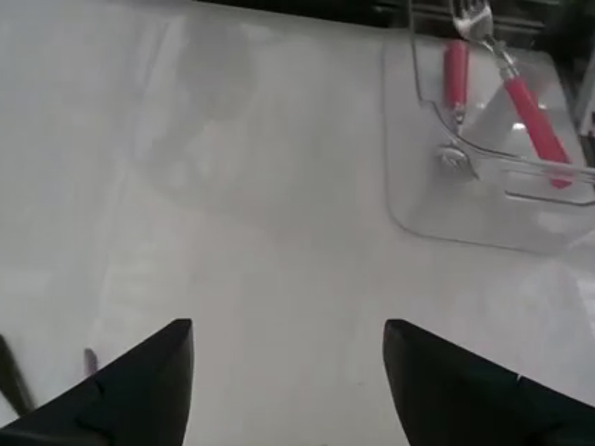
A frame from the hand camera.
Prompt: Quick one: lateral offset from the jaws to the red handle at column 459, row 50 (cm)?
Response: Right by 19.5 centimeters.

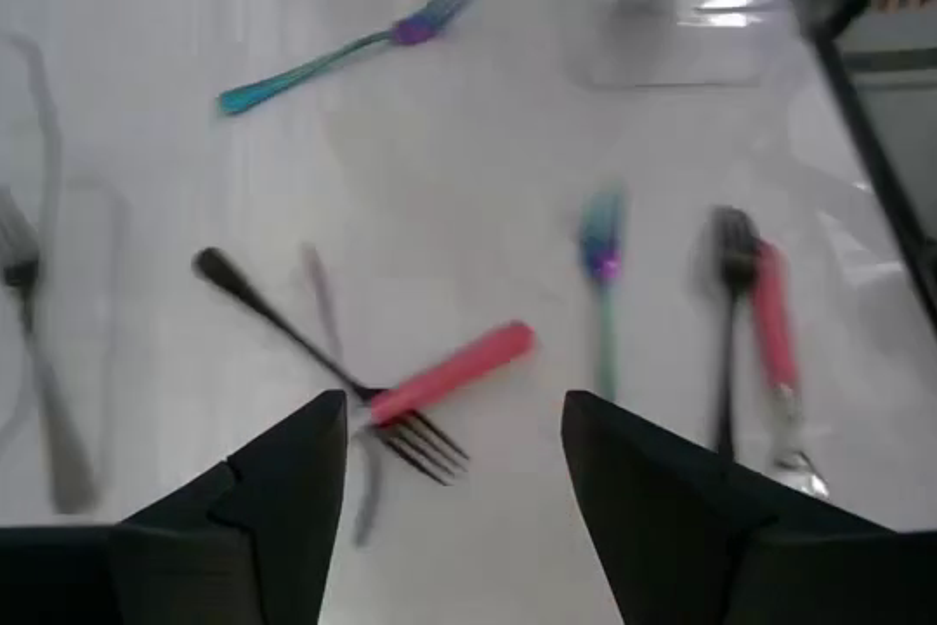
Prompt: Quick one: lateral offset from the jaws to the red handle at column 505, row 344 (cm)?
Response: Right by 4.4 centimeters.

